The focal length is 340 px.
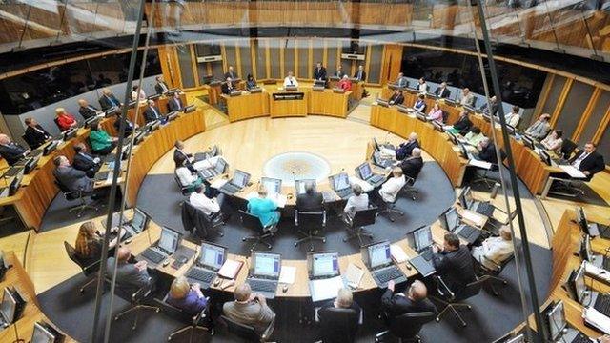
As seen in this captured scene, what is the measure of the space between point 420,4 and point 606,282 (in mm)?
12375

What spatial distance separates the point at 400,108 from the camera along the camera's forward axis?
11.6 m

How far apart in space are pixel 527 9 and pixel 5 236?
14887mm

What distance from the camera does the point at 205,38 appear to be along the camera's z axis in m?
14.7

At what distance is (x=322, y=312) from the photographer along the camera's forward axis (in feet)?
14.2

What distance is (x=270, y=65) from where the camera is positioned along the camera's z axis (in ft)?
55.7

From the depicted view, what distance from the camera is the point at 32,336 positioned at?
404cm

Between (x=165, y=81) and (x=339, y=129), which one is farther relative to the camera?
(x=165, y=81)

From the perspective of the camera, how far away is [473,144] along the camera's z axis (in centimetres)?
959

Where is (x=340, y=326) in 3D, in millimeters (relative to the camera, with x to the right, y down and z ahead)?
(454, 1969, 4336)

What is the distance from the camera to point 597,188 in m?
8.77

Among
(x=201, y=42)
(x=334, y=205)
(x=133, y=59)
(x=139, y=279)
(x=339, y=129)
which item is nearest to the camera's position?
(x=133, y=59)

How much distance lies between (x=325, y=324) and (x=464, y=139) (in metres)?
7.58

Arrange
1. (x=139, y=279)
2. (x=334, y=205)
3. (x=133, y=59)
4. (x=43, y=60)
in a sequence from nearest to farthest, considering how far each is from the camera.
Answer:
(x=133, y=59)
(x=139, y=279)
(x=334, y=205)
(x=43, y=60)

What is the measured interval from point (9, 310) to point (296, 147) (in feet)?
26.0

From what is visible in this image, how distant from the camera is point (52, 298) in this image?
577 cm

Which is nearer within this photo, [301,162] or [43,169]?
[43,169]

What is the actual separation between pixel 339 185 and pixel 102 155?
6.77 m

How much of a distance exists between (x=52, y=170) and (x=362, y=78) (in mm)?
11974

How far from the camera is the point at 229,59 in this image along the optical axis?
1631 centimetres

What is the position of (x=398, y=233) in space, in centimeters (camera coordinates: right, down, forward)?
(204, 136, 742)

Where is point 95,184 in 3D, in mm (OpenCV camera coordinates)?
(-4696, 289, 7656)

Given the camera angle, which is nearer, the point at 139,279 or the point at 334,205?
the point at 139,279
